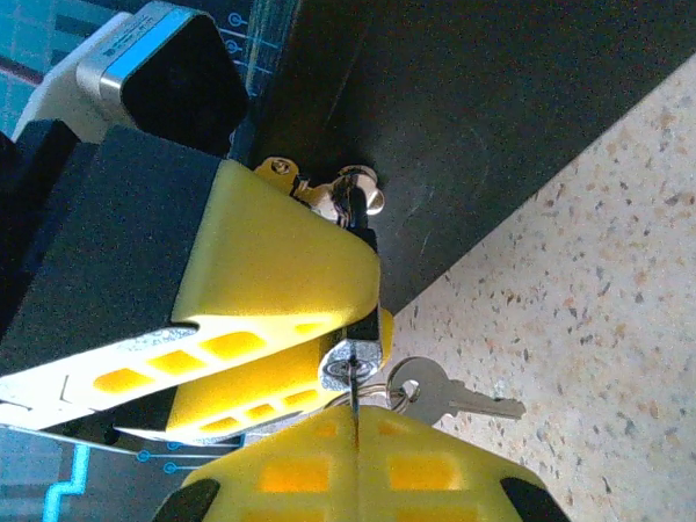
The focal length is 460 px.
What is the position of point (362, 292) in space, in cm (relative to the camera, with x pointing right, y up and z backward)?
(0.3, -0.7, -9.4)

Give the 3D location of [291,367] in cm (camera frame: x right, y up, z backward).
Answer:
(-1.5, -2.7, -11.8)

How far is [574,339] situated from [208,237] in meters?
0.095

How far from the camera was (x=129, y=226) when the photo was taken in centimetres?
8.4

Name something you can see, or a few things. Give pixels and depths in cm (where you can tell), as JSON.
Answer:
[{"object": "tiny dark padlock", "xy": [365, 236], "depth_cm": 10.5}, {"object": "key", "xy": [357, 396]}]

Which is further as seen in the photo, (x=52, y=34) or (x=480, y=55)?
(x=52, y=34)

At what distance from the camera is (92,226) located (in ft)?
0.279

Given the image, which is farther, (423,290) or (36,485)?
(36,485)

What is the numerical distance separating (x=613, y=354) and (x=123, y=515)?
2.496ft

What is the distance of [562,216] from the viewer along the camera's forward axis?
0.420 feet

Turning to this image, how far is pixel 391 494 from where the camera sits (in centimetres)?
6.0

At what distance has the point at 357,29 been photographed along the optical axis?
0.089 meters

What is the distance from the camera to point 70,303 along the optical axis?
0.078 meters

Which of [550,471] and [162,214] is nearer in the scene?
[162,214]

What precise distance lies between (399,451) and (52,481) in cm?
74.3

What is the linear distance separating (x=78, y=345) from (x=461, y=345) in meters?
0.126

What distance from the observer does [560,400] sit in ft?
0.390

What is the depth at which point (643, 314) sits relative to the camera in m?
0.100
